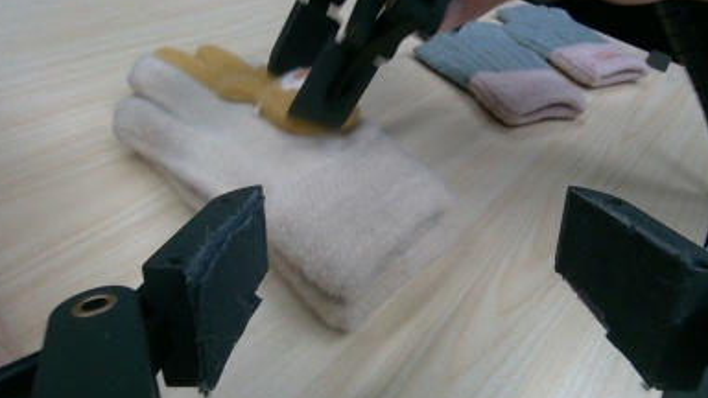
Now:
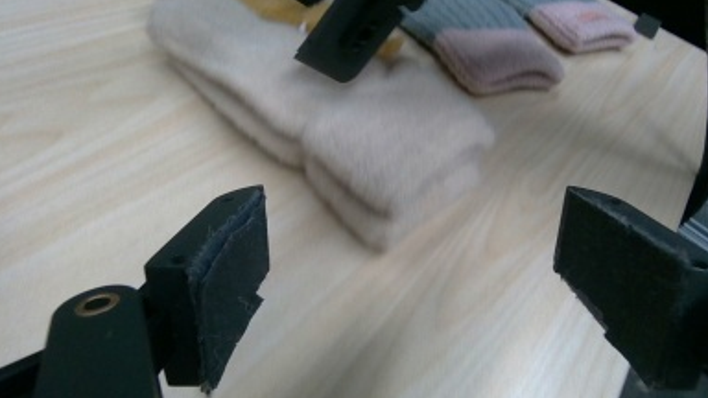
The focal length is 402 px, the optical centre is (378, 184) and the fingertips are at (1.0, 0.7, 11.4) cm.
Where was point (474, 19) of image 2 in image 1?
[502, 63]
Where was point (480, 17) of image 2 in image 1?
[506, 61]
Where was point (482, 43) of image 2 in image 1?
[511, 82]
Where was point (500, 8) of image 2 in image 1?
[523, 52]
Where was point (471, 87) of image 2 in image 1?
[506, 119]
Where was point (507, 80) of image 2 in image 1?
[537, 111]
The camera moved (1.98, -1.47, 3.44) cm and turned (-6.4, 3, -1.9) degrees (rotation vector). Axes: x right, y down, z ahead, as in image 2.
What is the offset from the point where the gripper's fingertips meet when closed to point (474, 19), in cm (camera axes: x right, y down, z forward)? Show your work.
Match in image 1: (502, 63)
Lens distortion: small
With the camera's turn undone = (502, 63) rotated by (6.4, -3, 1.9) degrees = (489, 18)
Disparity in x = 489 - 474 = 15 px
Pixels from centre = 489 - 378 = 111 px
Depth = (focal length * move right - pixels from centre * move ahead) / disparity = (402 * 1.98 - 111 * 3.44) / 15 = (795.96 - 381.84) / 15 = 414.12 / 15 = 27.6 cm
Right of the camera = (x - centre x) * depth / focal length = (474 - 378) * 27.6 / 402 = 6.6 cm
Down from the camera = (y - centre y) * depth / focal length = (19 - 184) * 27.6 / 402 = -11.3 cm
Offset = (right, down, depth) - fingertips = (6.6, -11.3, 27.6) - (1.0, 0.7, 11.4) = (5.6, -12.0, 16.2) cm
Between the fingers? no
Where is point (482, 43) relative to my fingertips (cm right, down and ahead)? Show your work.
Match in image 1: (511, 82)
Lens distortion: small, but there's too little parallax to triangulate reliably
Estimated depth ≈ 25.5 cm
Right of the camera = (x - centre x) * depth / focal length = (482 - 378) * 25.5 / 402 = 6.6 cm
Down from the camera = (y - centre y) * depth / focal length = (43 - 184) * 25.5 / 402 = -8.9 cm
Offset = (right, down, depth) - fingertips = (6.6, -8.9, 25.5) - (1.0, 0.7, 11.4) = (5.6, -9.6, 14.1) cm
Between the fingers? no
